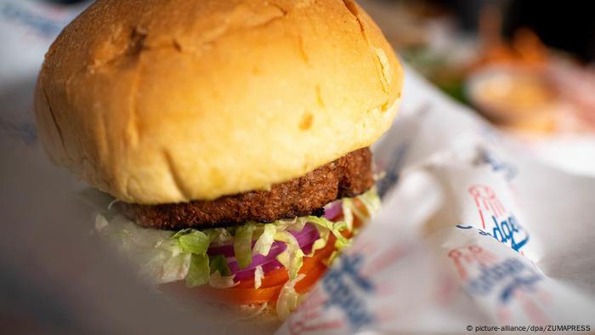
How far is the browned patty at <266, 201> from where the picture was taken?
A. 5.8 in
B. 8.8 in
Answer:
B
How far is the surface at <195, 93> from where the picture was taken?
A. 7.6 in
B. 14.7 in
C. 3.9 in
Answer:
A
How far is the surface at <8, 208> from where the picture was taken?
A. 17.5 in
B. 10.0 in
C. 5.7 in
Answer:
B
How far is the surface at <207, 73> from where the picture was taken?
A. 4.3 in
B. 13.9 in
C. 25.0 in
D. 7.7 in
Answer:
D
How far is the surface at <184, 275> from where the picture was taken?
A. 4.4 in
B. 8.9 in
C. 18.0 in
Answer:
B
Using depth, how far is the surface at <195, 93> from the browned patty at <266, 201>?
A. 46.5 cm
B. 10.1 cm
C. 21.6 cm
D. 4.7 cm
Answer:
D
